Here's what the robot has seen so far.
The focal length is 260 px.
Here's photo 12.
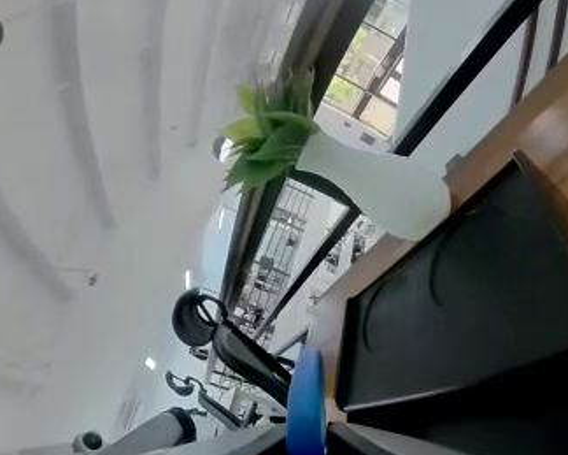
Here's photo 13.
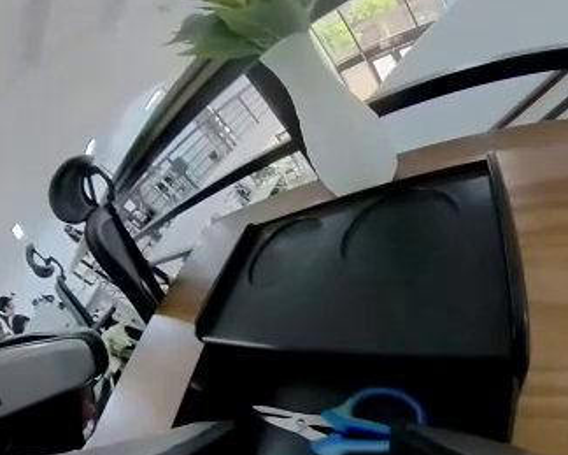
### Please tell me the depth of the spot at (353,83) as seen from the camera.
6.99 meters.

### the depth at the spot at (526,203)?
0.18 meters.

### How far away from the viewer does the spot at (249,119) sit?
6.46 meters.

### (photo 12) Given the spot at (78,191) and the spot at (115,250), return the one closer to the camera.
The spot at (78,191).

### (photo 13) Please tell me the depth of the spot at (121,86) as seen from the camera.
4.61 meters.

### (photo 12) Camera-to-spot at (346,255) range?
6.29 meters.

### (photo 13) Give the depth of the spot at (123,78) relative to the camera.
4.53 meters.

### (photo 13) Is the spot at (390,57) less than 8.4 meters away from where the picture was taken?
Yes.

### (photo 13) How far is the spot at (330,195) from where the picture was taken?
0.41 meters.

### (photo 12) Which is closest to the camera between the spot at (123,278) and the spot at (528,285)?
The spot at (528,285).

